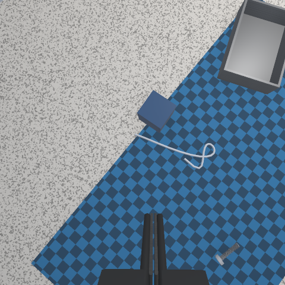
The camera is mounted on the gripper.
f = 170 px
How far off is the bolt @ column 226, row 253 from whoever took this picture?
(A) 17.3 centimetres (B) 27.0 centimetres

(B) 27.0 centimetres

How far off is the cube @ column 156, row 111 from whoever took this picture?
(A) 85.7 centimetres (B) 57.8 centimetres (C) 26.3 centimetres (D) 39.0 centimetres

(C) 26.3 centimetres

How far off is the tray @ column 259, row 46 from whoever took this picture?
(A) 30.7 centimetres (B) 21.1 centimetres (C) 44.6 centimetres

(A) 30.7 centimetres

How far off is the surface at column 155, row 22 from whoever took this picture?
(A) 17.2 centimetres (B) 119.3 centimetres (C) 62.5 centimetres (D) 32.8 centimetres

(D) 32.8 centimetres

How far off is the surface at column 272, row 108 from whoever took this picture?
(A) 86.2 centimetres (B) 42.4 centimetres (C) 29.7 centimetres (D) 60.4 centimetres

(C) 29.7 centimetres

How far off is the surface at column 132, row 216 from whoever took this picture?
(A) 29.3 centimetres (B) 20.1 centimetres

(A) 29.3 centimetres

